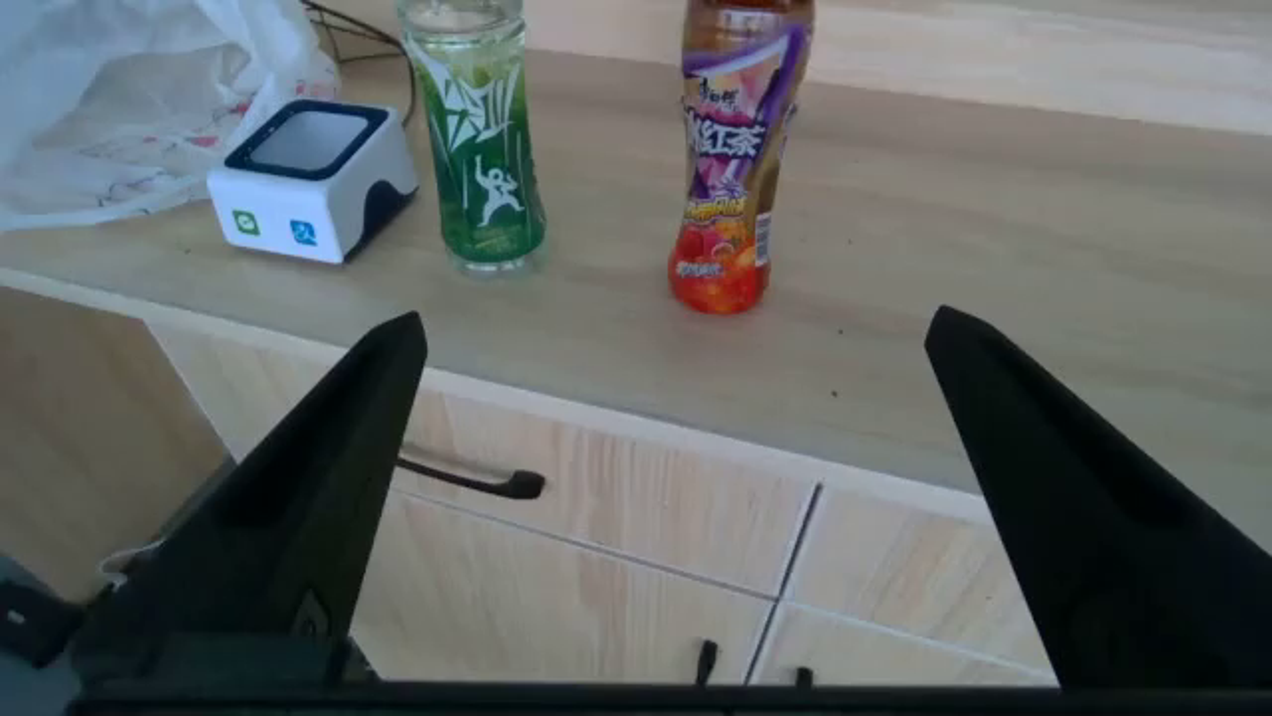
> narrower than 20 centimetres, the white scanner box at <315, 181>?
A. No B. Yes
B
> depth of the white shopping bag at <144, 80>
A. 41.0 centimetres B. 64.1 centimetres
B
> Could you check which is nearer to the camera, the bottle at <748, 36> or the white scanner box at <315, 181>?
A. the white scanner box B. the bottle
B
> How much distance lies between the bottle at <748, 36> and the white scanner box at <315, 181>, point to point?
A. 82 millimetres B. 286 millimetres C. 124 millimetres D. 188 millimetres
B
